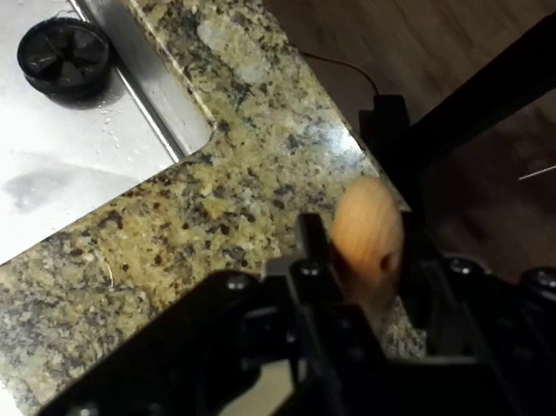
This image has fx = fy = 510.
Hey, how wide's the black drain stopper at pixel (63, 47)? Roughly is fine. 8 centimetres
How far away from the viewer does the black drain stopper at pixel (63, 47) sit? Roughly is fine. 50 centimetres
